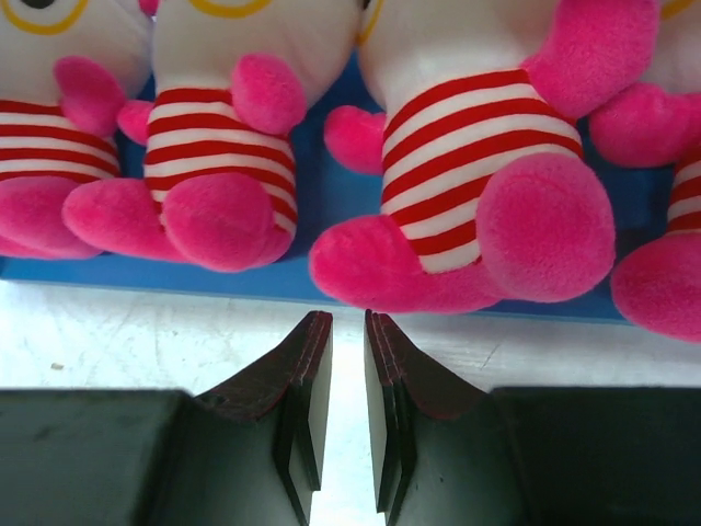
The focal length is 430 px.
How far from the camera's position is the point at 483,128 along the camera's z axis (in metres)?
0.14

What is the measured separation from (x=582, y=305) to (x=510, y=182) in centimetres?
10.1

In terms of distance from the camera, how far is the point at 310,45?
18.0 cm

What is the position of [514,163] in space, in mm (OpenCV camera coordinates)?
(43, -25, 111)

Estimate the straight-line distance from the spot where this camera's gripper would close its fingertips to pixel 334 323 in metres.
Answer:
0.08

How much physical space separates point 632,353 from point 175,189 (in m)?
0.20

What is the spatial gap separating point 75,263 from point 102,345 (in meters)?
0.06

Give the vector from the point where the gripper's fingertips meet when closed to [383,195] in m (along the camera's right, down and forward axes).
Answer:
(0.017, -0.045, 0.025)

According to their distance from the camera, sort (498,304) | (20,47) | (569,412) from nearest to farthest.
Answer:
(569,412) → (498,304) → (20,47)

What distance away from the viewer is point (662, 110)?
0.475ft

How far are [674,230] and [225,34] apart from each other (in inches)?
7.16

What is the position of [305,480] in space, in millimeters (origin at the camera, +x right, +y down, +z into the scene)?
(-8, 42, 82)

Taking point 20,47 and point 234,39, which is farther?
point 20,47

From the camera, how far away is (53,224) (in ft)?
0.68

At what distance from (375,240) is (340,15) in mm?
100

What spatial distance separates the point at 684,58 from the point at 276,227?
0.16 m

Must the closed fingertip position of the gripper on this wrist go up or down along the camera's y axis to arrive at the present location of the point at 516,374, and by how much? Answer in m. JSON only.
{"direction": "down", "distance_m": 0.032}

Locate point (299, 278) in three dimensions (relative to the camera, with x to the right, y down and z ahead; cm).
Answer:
(-2.5, 0.9, 22.4)

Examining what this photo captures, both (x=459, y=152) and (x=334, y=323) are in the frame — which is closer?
(x=459, y=152)

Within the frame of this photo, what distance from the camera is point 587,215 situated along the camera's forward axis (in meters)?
0.10

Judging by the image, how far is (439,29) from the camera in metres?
0.15

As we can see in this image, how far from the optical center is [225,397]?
7.5cm

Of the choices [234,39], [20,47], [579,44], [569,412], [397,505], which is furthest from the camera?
[20,47]

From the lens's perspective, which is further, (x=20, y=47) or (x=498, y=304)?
(x=20, y=47)

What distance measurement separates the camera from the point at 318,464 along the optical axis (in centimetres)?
11.1

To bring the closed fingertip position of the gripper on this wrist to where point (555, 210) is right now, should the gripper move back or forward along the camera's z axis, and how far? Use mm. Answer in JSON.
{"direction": "back", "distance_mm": 44}

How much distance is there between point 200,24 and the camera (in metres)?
0.18
